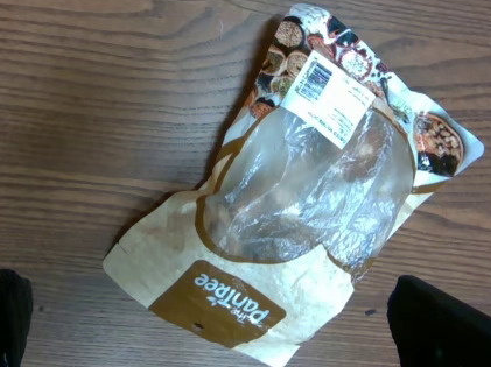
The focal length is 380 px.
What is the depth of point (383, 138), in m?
0.224
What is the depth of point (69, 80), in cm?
25.1
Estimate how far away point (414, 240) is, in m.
0.286
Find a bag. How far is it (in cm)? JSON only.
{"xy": [310, 199], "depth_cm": 22.0}
